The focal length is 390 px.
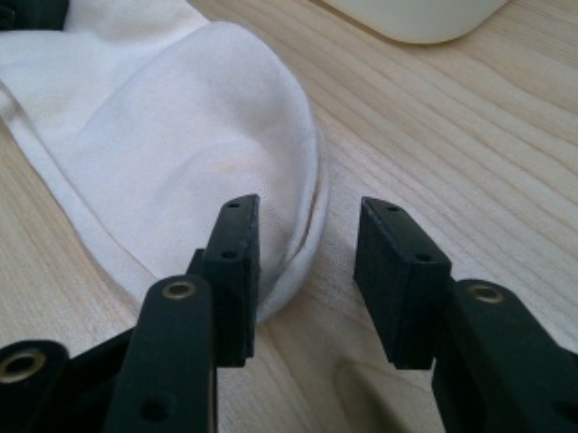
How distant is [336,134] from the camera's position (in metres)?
0.134

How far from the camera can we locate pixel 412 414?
0.304 feet

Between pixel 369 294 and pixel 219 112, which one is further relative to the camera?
pixel 219 112

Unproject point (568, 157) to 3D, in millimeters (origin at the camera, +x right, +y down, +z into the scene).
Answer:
(85, -18, 121)

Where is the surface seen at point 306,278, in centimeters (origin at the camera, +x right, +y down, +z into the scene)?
(0.4, 1.6, 10.0)

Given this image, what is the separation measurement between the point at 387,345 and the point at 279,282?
31mm

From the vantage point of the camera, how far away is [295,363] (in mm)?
101

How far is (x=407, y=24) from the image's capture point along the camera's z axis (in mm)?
140

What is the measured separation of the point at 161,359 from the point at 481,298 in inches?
2.02

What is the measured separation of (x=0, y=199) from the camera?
136 millimetres

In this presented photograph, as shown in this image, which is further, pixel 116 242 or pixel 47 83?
pixel 47 83

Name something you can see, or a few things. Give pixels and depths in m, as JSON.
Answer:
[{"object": "sock", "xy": [194, 154], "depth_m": 0.116}]

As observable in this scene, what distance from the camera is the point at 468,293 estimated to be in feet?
0.219

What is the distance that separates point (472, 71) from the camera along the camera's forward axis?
14.2cm

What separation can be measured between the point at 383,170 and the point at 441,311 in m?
0.064

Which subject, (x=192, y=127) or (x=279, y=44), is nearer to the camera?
(x=192, y=127)

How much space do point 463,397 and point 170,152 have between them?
9.7 cm

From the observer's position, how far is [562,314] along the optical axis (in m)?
0.100
